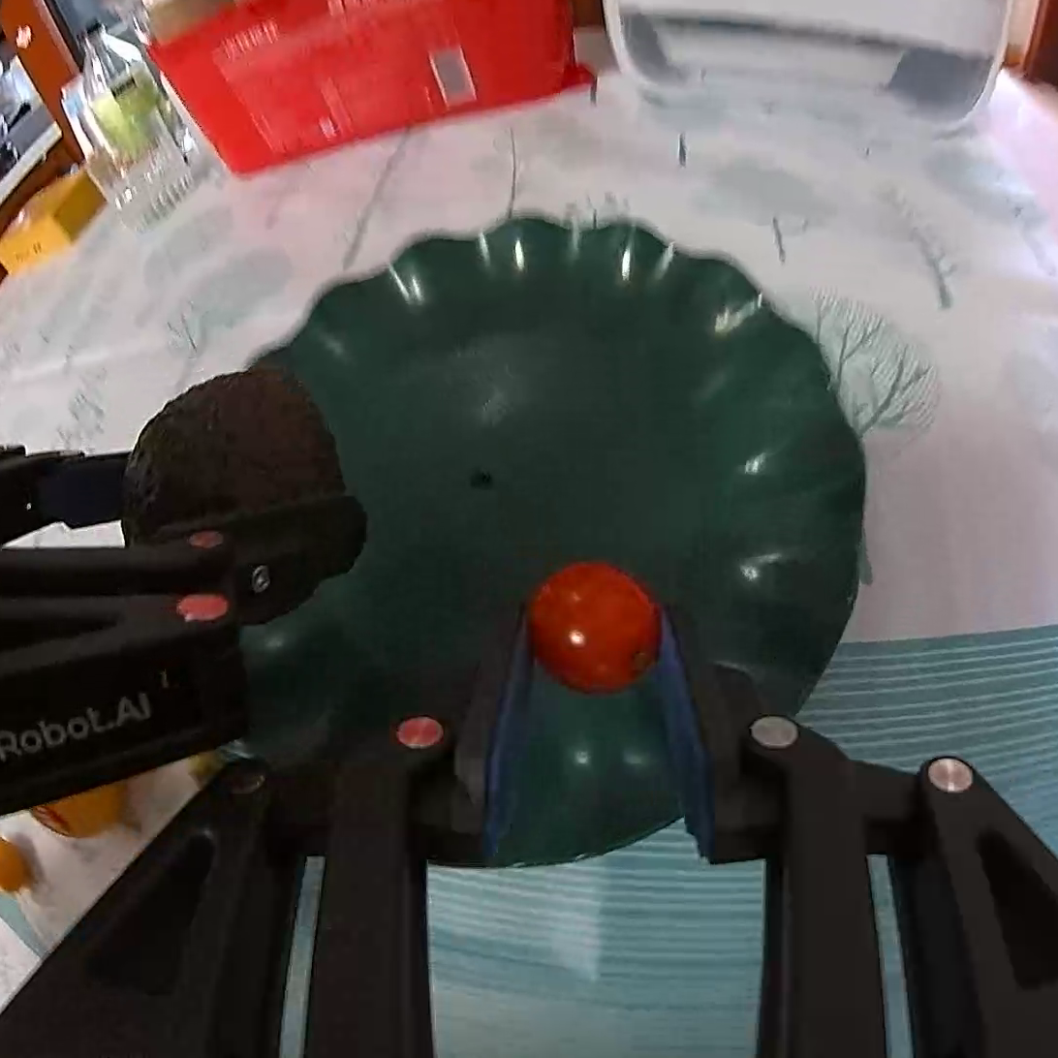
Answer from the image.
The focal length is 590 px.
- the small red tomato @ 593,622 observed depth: 111 mm
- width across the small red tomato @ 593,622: 27 mm
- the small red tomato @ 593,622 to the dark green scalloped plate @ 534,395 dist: 122 mm
